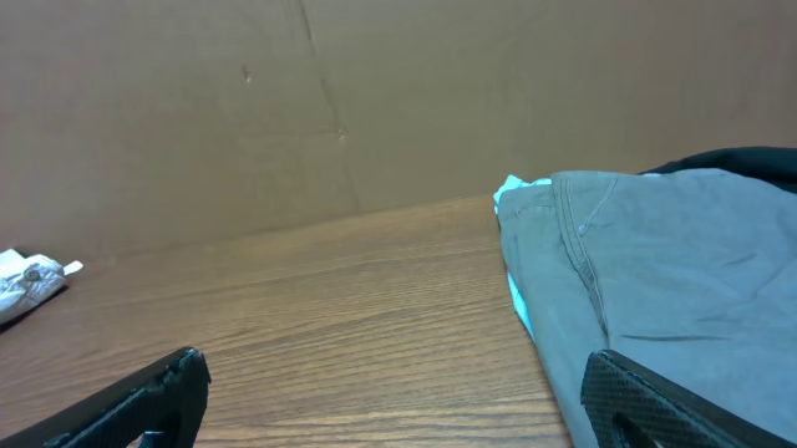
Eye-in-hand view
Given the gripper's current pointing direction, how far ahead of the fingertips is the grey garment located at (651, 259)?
0.208 m

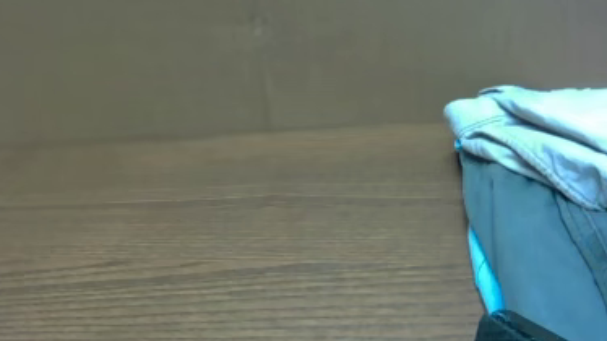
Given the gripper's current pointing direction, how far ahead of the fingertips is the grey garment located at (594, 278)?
0.154 m

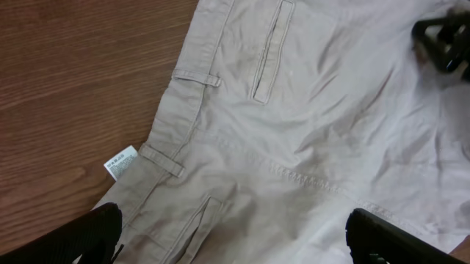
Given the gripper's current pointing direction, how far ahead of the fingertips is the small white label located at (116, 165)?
0.155 m

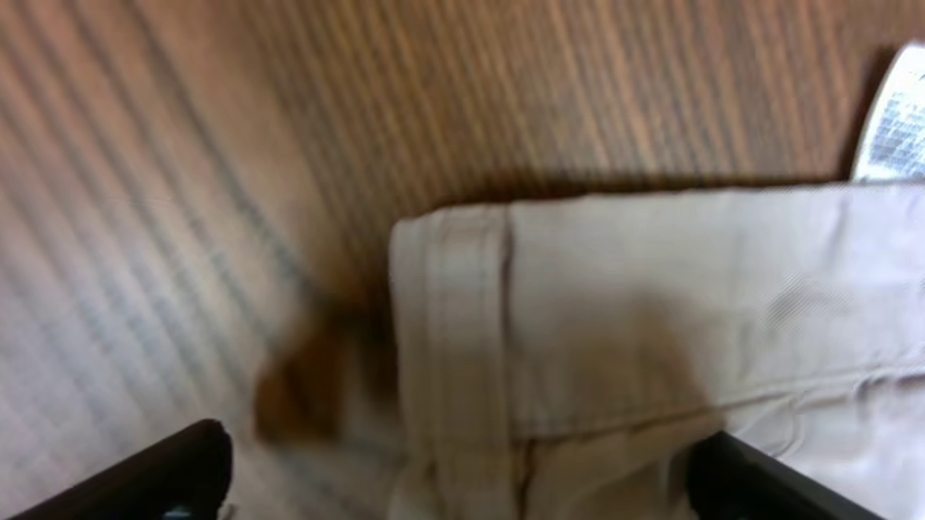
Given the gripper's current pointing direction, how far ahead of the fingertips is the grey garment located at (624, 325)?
0.016 m

